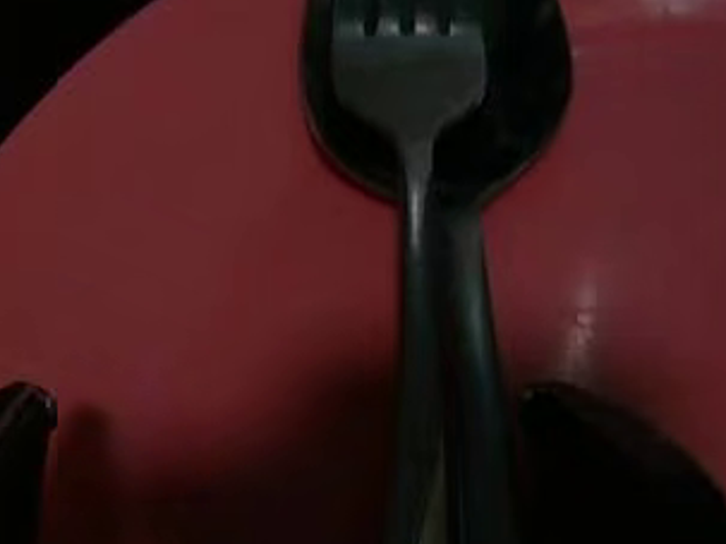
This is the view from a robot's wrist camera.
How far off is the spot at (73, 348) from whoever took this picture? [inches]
5.0 in
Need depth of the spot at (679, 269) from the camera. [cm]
13.1 cm
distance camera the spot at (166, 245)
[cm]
13.7 cm
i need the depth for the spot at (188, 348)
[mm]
129 mm
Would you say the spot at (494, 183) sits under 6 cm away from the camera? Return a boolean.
False
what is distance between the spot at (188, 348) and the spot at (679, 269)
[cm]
6.4 cm
